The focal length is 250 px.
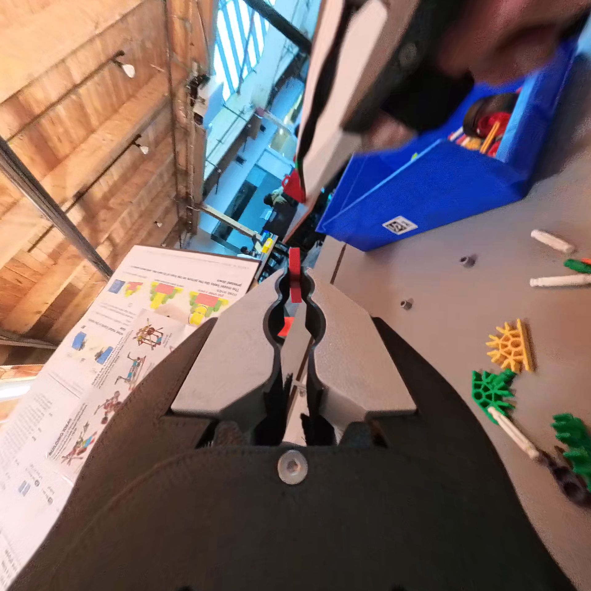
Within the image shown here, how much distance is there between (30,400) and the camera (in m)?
0.34

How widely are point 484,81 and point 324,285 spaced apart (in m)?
0.13

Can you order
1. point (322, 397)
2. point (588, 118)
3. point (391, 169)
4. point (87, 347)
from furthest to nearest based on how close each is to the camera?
point (391, 169) → point (87, 347) → point (588, 118) → point (322, 397)

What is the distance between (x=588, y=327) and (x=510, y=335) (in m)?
0.04

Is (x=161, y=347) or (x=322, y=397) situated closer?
(x=322, y=397)

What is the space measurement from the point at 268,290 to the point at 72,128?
168.08 inches

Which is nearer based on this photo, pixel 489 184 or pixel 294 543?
pixel 294 543

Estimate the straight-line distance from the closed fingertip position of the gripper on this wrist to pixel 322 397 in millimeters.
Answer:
94

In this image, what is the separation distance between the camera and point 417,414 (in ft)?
0.20

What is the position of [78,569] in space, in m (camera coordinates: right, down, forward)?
(-0.033, 0.042, 0.038)

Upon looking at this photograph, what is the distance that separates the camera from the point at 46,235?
3339mm

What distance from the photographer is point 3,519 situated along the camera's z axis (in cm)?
26.6

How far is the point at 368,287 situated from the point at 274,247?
15.216 ft

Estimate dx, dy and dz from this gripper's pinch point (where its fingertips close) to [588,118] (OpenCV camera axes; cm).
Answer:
(24.5, -13.2, 5.6)

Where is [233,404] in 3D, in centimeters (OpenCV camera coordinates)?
(-1.6, 2.8, 6.5)

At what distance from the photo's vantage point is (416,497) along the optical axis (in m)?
0.04

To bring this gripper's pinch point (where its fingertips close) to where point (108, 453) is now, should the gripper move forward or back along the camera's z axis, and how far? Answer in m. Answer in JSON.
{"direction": "back", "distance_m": 0.097}

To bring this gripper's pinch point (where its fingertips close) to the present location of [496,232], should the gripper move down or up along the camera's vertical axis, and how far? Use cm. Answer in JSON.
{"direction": "up", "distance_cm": 4.4}

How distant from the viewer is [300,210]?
2652 millimetres

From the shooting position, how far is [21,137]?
240.7 cm

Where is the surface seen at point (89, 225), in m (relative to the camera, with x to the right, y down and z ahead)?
(-3.327, -1.127, 4.009)

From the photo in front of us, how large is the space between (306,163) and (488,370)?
0.642 feet

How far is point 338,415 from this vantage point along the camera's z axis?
6.8cm

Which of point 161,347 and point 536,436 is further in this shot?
point 161,347

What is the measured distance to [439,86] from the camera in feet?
0.34

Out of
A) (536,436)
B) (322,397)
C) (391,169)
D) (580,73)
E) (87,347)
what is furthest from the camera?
(391,169)

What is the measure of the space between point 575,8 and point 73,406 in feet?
1.64
